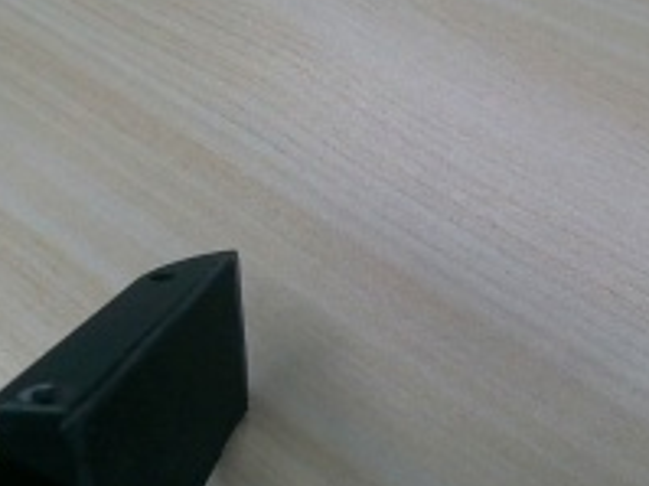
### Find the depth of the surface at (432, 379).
10.2cm.

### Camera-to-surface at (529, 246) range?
10.9cm.

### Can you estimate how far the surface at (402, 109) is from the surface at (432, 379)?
5.0cm.

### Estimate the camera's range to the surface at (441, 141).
12.1cm.

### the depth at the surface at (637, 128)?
11.6cm.

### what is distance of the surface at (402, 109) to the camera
12.6cm.

